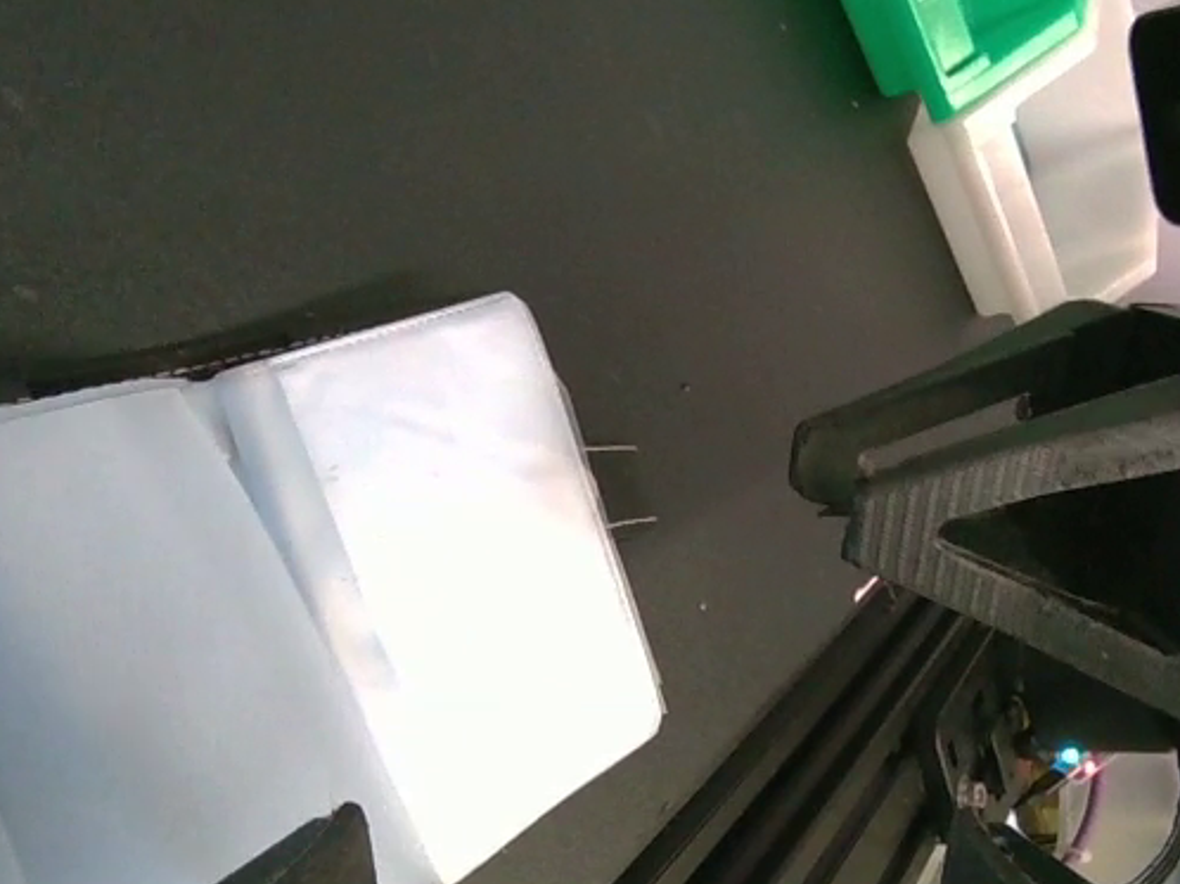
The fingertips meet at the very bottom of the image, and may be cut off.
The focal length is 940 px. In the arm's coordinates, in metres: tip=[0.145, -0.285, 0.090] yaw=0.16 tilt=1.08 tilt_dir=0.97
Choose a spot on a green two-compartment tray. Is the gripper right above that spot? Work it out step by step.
Green two-compartment tray: at (948, 36)
Spot straight below the gripper: (273, 838)
Offset right in the image ≈ 0.223 m
Offset up in the image ≈ 0.287 m
Image right, in the arm's axes = (cos(yaw), sin(yaw)) = (cos(0.16), sin(0.16)) = (0.987, 0.159)
Image up, in the arm's axes = (-sin(yaw), cos(yaw)) = (-0.159, 0.987)
Move = offset right * image right + offset up * image up = 0.223 * (0.987, 0.159) + 0.287 * (-0.159, 0.987) = (0.174, 0.319) m
Goal = tip + move = (0.145, -0.285) + (0.174, 0.319) = (0.319, 0.034) m
Distance to move = sqrt(0.174^2 + 0.319^2) = 0.363 m
Lined up (within 0.02 m)? 0.363 >= 0.02, so no
